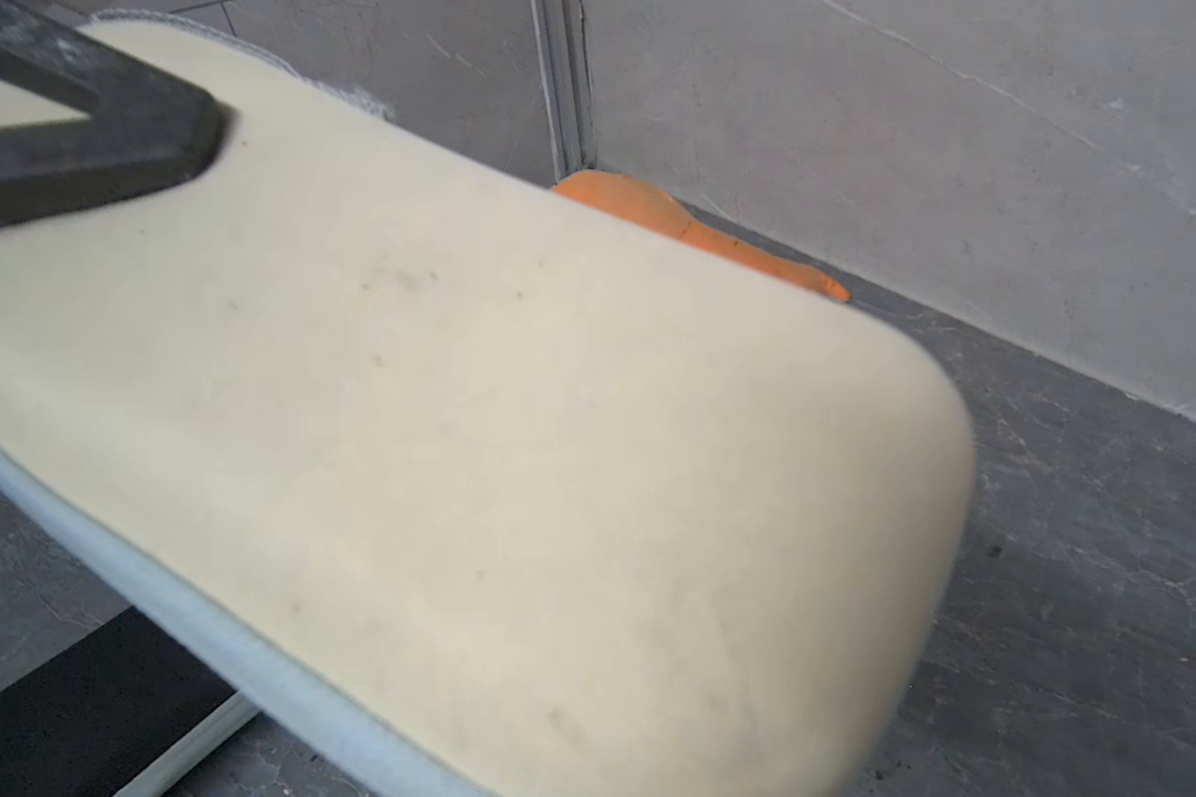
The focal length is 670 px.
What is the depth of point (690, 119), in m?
0.60
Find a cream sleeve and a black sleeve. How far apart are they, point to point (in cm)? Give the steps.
Cream sleeve: pixel (437, 438), depth ≈ 8.6 cm
Black sleeve: pixel (53, 730), depth ≈ 26.3 cm
Difference in the image plane ≈ 23.5 cm
Depth difference = 26.3 − 8.6 = 17.7 cm
Straight-line distance = √(difference in the image plane² + depth difference²) = √(23.5² + 17.7²) = 29.4 cm
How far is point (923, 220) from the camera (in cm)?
49.2
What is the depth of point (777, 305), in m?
0.10
